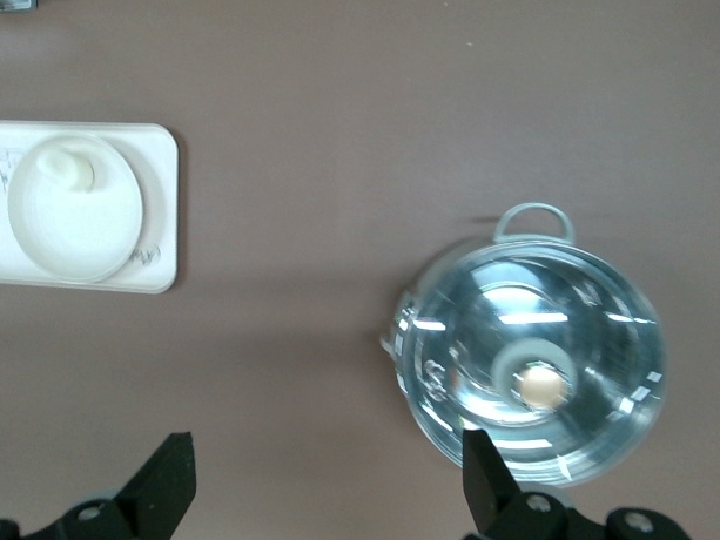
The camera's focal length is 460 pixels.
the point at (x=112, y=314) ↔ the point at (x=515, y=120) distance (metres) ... 0.590
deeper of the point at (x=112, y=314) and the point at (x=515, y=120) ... point at (x=112, y=314)
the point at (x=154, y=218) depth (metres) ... 0.606
